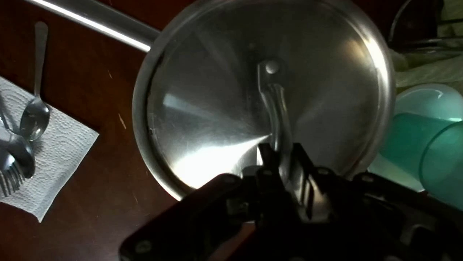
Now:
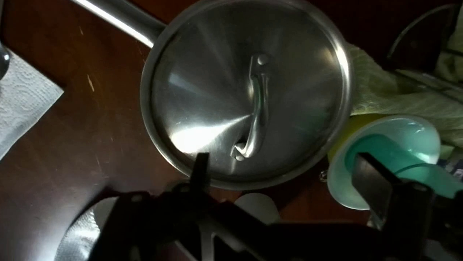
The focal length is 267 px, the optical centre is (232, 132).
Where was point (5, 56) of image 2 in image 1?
[46, 109]
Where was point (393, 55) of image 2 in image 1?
[394, 38]
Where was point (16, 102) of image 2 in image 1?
[56, 153]
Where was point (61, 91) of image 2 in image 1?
[97, 134]
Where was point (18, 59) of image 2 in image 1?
[57, 112]
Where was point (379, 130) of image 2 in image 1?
[403, 108]
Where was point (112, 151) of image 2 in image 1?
[149, 186]
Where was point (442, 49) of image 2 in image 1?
[437, 23]
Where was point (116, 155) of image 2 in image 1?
[152, 190]
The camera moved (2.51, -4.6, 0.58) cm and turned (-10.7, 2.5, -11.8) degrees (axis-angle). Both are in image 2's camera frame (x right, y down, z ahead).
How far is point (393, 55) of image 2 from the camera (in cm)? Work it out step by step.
Match in image 1: (394, 38)
Lens distortion: small
With the camera's turn undone = (394, 38) rotated by (10.7, -2.5, 11.8) degrees = (411, 19)
Disparity in y = 19 - 55 = -36 px
Pixels from centre = 19 - 132 = -113 px
Depth = (focal length * move down - pixels from centre * move ahead) / disparity = (267 * (-4.6) - (-113) * 0.58) / (-36) = (-1228.2 - (-65.54)) / (-36) = -1162.66 / (-36) = 32.3 cm
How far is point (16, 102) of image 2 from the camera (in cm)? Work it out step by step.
Match in image 1: (56, 153)
Lens distortion: small
With the camera's turn undone = (56, 153) rotated by (10.7, -2.5, 11.8) degrees = (40, 64)
Disparity in y = 64 - 102 = -38 px
Pixels from centre = 64 - 132 = -68 px
Depth = (focal length * move down - pixels from centre * move ahead) / disparity = (267 * (-4.6) - (-68) * 0.58) / (-38) = (-1228.2 - (-39.44)) / (-38) = -1188.76 / (-38) = 31.3 cm
